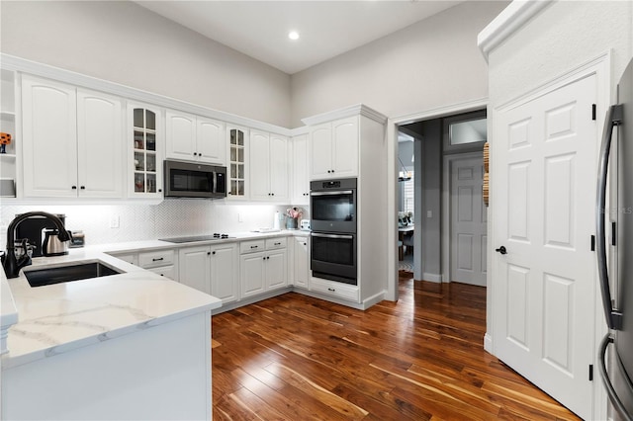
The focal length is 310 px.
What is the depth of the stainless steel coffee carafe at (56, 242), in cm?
243.0
